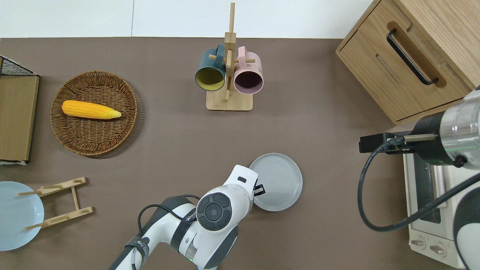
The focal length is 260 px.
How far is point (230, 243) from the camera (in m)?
0.527
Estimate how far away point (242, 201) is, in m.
0.544
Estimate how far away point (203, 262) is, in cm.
51.6
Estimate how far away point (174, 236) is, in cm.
53.3
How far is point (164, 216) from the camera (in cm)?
54.0
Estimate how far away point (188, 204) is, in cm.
57.7
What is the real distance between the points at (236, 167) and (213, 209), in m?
0.173
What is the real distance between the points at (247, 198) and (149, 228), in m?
0.216
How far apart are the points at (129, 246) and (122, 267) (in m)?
0.041
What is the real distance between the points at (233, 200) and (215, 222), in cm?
5.3
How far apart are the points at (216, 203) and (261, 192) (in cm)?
27.1
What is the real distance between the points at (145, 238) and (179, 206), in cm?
9.3
